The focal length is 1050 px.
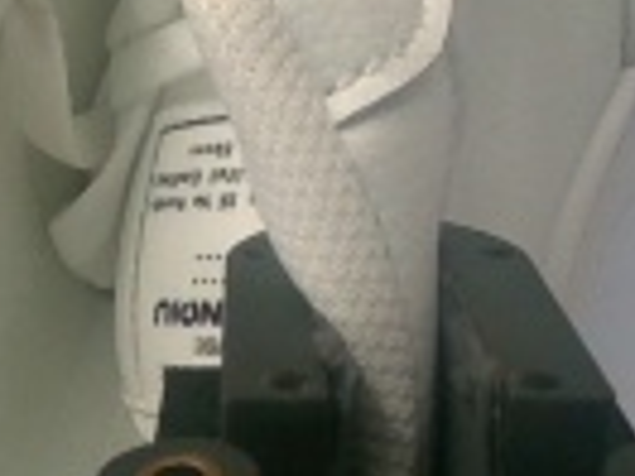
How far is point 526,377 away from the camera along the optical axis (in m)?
0.08

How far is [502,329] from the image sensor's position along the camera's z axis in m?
0.08

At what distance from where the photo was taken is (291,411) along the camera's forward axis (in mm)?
75

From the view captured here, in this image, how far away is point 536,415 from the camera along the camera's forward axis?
74 millimetres

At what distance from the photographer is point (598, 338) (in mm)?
275

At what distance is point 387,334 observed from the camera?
8.8 centimetres
